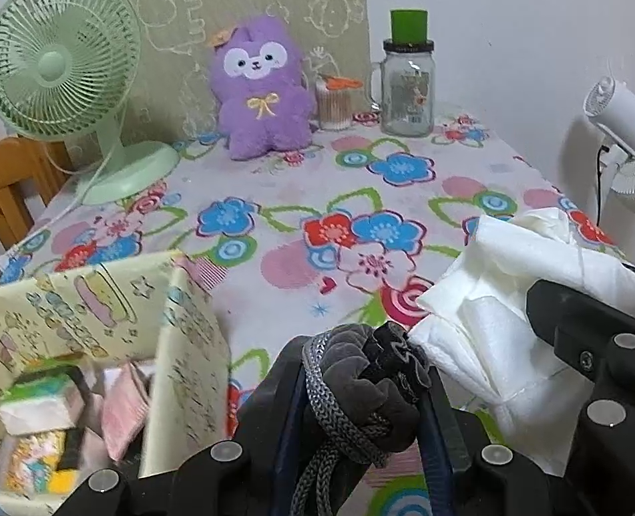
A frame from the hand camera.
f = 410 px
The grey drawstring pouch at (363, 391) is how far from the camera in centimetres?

10.1

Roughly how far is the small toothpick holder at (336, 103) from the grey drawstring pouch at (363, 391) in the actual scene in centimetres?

56.8

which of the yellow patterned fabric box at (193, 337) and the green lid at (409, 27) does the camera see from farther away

green lid

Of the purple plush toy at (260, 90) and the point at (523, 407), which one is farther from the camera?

purple plush toy at (260, 90)

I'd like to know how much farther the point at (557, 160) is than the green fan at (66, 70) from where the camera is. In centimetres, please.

42.4

